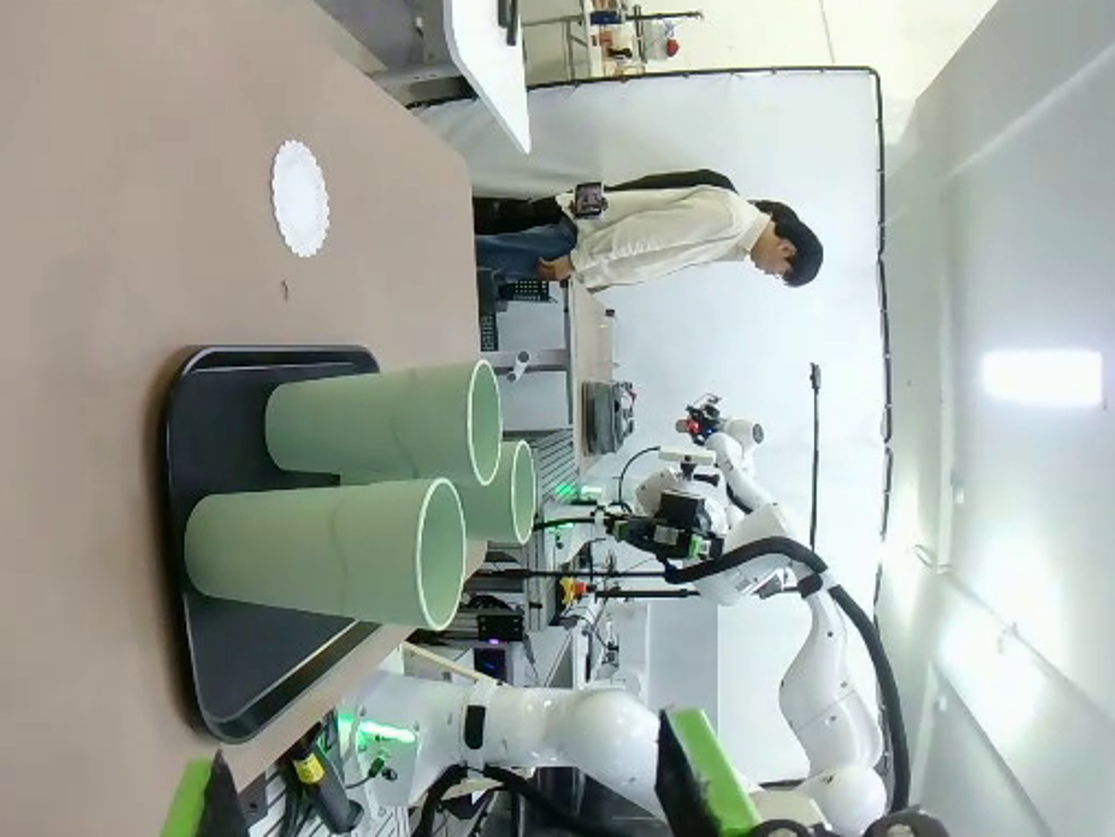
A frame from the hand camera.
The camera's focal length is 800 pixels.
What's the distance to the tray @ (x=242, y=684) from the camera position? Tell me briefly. About 53.9 cm from the camera.
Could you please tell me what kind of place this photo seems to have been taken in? A robotics lab or workshop
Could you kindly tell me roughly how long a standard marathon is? A standard marathon is about 42.2 kilometres, or 26.2 miles, long.
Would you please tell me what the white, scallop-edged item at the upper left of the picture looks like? A doily or coaster
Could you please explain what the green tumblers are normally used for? They are normally used for holding drinks.
